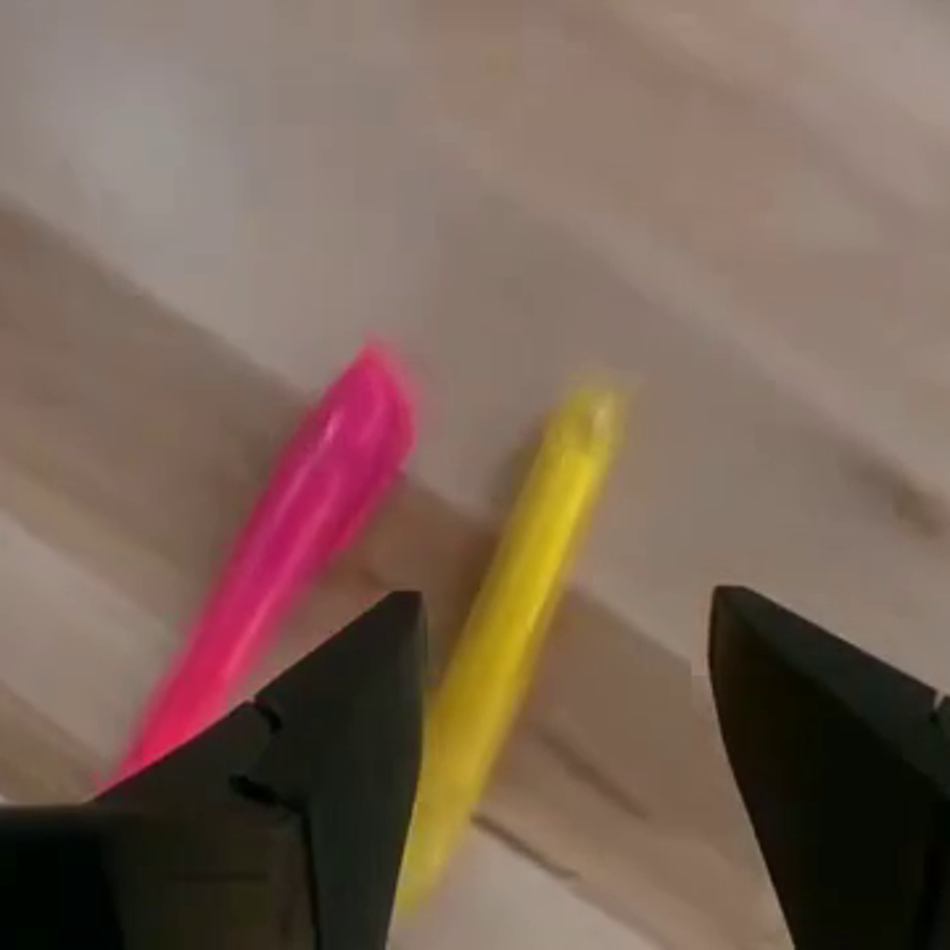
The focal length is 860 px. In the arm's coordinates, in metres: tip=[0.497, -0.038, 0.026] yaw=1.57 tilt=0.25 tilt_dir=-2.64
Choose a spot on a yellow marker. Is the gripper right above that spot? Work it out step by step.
Yellow marker: at (489, 674)
Spot straight below the gripper: (581, 570)
Offset right in the image ~ -0.014 m
Offset up in the image ~ -0.015 m
Image right, in the arm's axes = (cos(yaw), sin(yaw)) = (cos(1.57), sin(1.57)) = (0.001, 1.000)
Image up, in the arm's axes = (-sin(yaw), cos(yaw)) = (-1.000, 0.001)
Move = offset right * image right + offset up * image up = -0.014 * (0.001, 1.000) + (-0.015) * (-1.000, 0.001) = (0.015, -0.014) m
Goal = tip + move = (0.497, -0.038) + (0.015, -0.014) = (0.512, -0.052) m
Length of the move = sqrt(0.015**2 + (-0.014)**2) = 0.021 m
Lined up (within 0.02 m)? 0.021 >= 0.02, so no
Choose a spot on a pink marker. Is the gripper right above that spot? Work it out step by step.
Pink marker: at (341, 460)
Spot straight below the gripper: (581, 570)
Offset right in the image ~ -0.036 m
Offset up in the image ~ 0.018 m
Image right, in the arm's axes = (cos(yaw), sin(yaw)) = (cos(1.57), sin(1.57)) = (0.001, 1.000)
Image up, in the arm's axes = (-sin(yaw), cos(yaw)) = (-1.000, 0.001)
Move = offset right * image right + offset up * image up = -0.036 * (0.001, 1.000) + 0.018 * (-1.000, 0.001) = (-0.018, -0.036) m
Goal = tip + move = (0.497, -0.038) + (-0.018, -0.036) = (0.479, -0.074) m
Length of the move = sqrt((-0.018)**2 + (-0.036)**2) = 0.040 m
Lined up (within 0.02 m)? 0.040 >= 0.02, so no
